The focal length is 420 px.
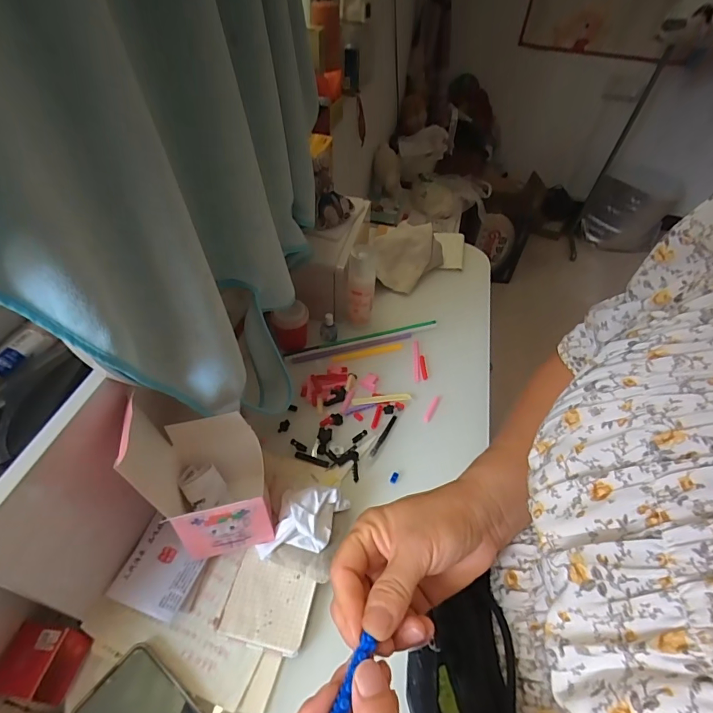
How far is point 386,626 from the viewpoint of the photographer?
22.2 centimetres

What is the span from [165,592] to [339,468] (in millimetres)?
238

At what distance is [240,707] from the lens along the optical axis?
15.32 inches

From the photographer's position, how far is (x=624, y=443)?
20.5cm

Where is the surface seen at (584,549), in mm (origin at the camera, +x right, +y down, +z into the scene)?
(105, 89, 191)

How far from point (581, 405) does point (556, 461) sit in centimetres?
3.5

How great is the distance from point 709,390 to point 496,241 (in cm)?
201.1

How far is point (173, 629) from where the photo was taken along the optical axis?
0.43 metres

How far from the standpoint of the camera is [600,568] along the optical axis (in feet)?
0.60

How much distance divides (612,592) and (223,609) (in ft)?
1.31

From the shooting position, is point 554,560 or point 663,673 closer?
point 663,673

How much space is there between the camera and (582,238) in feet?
8.28

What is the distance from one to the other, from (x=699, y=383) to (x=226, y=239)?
39.2cm

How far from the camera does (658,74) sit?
6.620 feet

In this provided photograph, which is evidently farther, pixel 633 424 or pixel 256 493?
pixel 256 493

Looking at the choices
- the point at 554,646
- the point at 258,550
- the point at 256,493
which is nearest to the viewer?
the point at 554,646

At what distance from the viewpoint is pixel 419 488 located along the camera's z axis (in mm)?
551

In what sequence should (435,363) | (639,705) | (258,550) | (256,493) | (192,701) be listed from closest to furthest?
(639,705) → (192,701) → (258,550) → (256,493) → (435,363)

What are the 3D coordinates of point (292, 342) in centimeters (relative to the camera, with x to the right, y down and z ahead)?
(-10.7, -2.3, 69.3)

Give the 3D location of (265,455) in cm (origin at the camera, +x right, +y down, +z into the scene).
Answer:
(-12.4, 13.4, 56.4)

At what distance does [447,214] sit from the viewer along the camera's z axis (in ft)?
5.41
